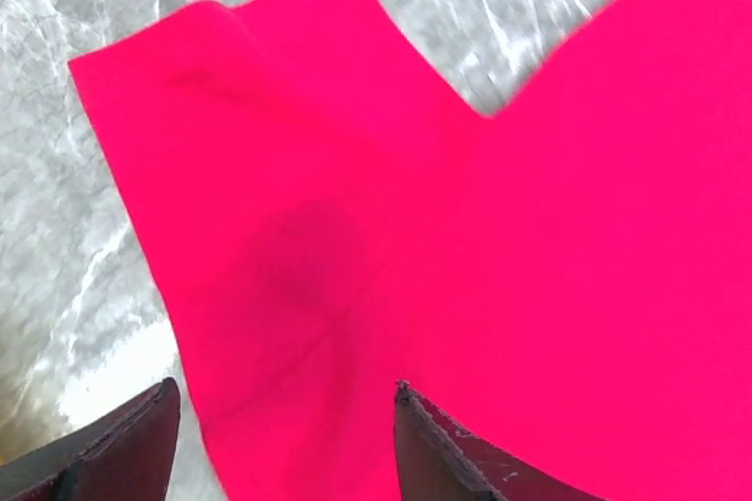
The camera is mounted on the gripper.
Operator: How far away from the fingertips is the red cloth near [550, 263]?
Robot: Roughly 22.1cm
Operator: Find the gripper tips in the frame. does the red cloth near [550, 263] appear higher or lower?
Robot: Higher
